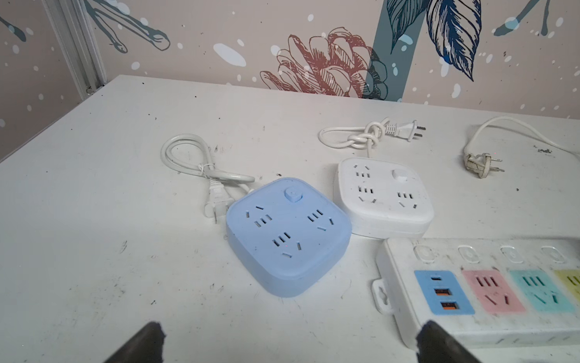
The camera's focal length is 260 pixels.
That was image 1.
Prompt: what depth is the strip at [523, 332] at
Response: Close to 18 cm.

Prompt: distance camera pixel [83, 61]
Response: About 49 cm.

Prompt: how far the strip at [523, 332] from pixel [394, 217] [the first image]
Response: My estimate is 12 cm.

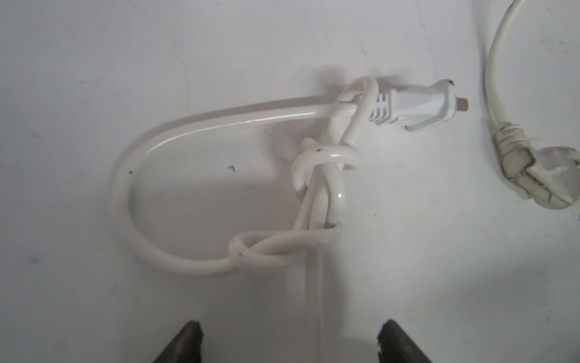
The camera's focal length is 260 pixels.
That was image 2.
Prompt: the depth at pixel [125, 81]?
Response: It's about 11 cm away.

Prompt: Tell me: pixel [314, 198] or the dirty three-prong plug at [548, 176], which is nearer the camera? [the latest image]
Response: Pixel [314, 198] is closer to the camera.

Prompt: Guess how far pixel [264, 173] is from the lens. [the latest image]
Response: 12 cm from the camera.

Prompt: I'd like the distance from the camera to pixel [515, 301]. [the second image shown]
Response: Pixel [515, 301] sits about 14 cm away.

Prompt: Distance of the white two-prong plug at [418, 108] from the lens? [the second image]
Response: Close to 12 cm.

